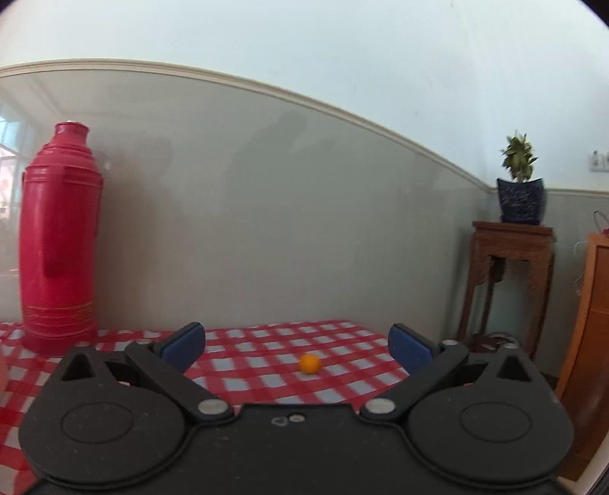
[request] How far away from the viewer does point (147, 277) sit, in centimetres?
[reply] 49.2
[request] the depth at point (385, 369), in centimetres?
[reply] 42.6
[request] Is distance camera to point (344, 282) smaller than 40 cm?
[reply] no
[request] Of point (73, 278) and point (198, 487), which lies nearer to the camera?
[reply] point (198, 487)
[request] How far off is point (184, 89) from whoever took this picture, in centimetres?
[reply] 48.1
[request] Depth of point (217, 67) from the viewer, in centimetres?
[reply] 51.8
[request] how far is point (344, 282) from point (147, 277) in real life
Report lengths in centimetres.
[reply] 47.2
